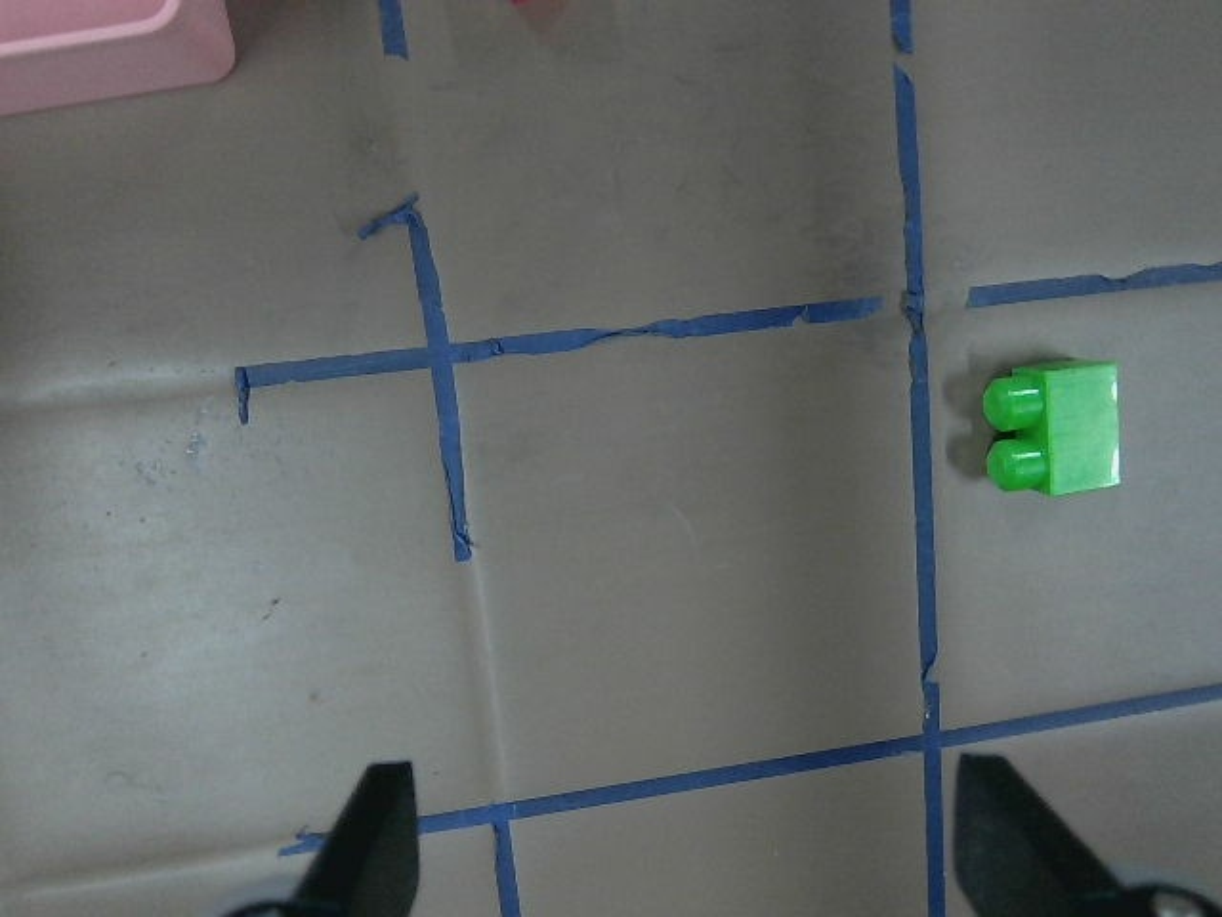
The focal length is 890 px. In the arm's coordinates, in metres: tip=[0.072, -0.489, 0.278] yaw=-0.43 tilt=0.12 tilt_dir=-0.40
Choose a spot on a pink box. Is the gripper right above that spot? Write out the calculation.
Pink box: pixel (69, 52)
Spot straight below the gripper: (569, 515)
Offset right in the image ≈ -0.171 m
Offset up in the image ≈ 0.182 m
Image right, in the arm's axes = (cos(yaw), sin(yaw)) = (cos(-0.43), sin(-0.43)) = (0.909, -0.417)
Image up, in the arm's axes = (-sin(yaw), cos(yaw)) = (0.417, 0.909)
Move = offset right × image right + offset up × image up = -0.171 × (0.909, -0.417) + 0.182 × (0.417, 0.909) = (-0.080, 0.237) m
Target = tip + move = (0.072, -0.489) + (-0.080, 0.237) = (-0.008, -0.252) m
Length of the move = √((-0.080)² + 0.237²) = 0.250 m
Lined up (within 0.02 m)? 0.250 ≥ 0.02, so no
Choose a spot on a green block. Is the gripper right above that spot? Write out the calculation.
Green block: pixel (1058, 409)
Spot straight below the gripper: (569, 515)
Offset right in the image ≈ 0.237 m
Offset up in the image ≈ 0.047 m
Image right, in the arm's axes = (cos(yaw), sin(yaw)) = (cos(-0.43), sin(-0.43)) = (0.909, -0.417)
Image up, in the arm's axes = (-sin(yaw), cos(yaw)) = (0.417, 0.909)
Move = offset right × image right + offset up × image up = 0.237 × (0.909, -0.417) + 0.047 × (0.417, 0.909) = (0.235, -0.056) m
Target = tip + move = (0.072, -0.489) + (0.235, -0.056) = (0.307, -0.545) m
Length of the move = √(0.235² + (-0.056)²) = 0.242 m
Lined up (within 0.02 m)? 0.242 ≥ 0.02, so no
